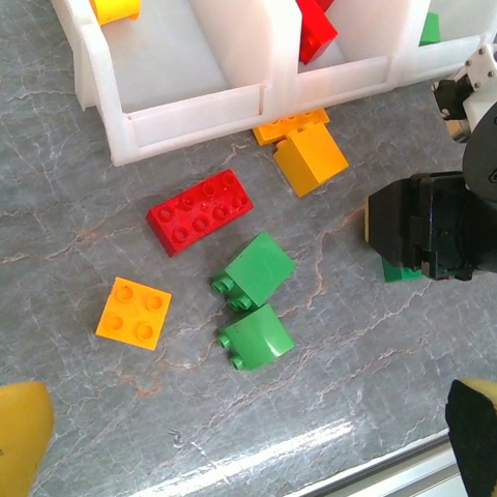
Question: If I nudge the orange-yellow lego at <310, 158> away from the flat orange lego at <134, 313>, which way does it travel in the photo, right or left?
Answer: Right

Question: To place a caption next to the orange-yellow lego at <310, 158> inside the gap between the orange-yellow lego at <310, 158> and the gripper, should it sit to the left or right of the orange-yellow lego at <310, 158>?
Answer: Left

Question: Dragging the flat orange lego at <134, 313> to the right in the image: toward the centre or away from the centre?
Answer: Toward the centre

